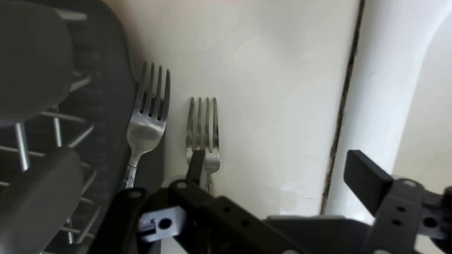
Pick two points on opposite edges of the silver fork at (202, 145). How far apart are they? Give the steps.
True size ≈ 2.6 cm
Edge pixels: (186, 146), (218, 145)
Size in pixels = √((218 - 186)² + (146 - 145)²) = 32 px
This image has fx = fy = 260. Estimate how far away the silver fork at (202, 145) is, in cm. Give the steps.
Depth = focal length × true size / size in pixels = 260 × 2.6 / 32 = 21.1 cm
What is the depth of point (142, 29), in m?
0.184
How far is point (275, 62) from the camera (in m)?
0.184
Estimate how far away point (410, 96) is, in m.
0.177
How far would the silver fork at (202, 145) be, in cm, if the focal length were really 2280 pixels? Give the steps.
Depth = focal length × true size / size in pixels = 2280 × 2.6 / 32 = 185.2 cm
